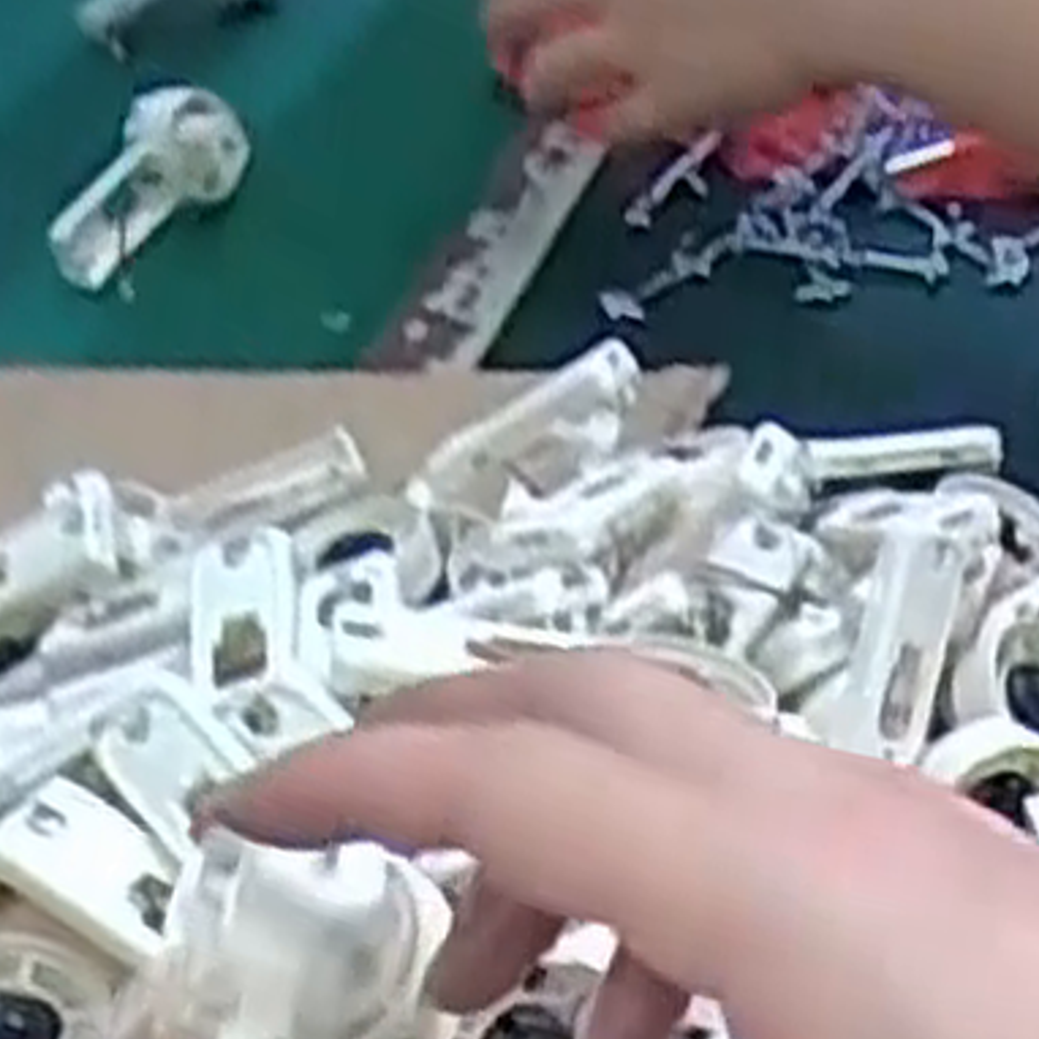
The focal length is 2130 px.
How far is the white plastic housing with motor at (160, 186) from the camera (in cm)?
75.1
